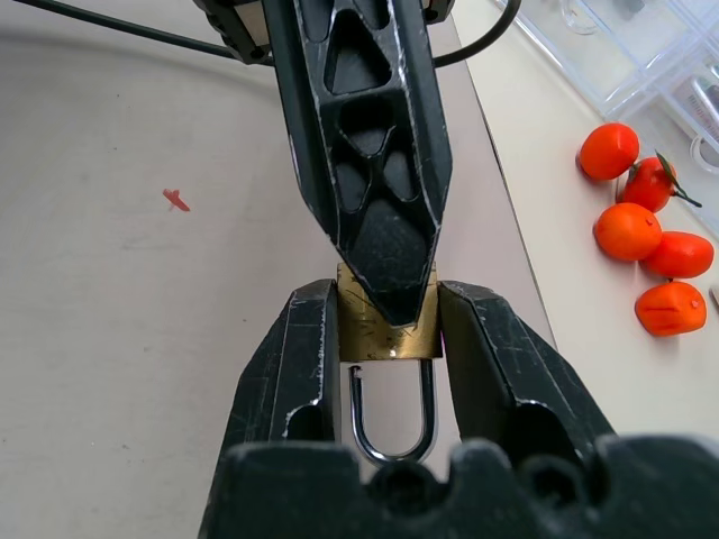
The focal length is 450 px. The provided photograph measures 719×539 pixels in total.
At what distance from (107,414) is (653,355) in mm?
318

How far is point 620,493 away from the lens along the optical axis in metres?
0.047

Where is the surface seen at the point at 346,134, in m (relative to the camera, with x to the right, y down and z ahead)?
(-0.001, -0.023, 0.077)

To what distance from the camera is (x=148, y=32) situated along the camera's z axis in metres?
0.233

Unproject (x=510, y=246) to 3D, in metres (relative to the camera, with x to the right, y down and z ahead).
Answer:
(0.100, -0.013, 0.287)

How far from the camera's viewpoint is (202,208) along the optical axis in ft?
0.712

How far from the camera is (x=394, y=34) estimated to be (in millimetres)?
73

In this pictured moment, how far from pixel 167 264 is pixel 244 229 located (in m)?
0.040

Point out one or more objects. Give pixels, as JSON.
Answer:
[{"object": "silvery u-shaped shackle", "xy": [428, 407]}]

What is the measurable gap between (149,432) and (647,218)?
325mm

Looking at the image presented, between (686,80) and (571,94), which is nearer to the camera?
(686,80)

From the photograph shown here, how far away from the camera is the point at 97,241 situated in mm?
193

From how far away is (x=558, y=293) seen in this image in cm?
28.4

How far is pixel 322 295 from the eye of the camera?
8.2 centimetres

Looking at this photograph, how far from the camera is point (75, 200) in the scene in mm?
196

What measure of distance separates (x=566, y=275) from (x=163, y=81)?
269mm

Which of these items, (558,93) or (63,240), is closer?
(63,240)

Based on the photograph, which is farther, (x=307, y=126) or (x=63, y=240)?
(x=63, y=240)
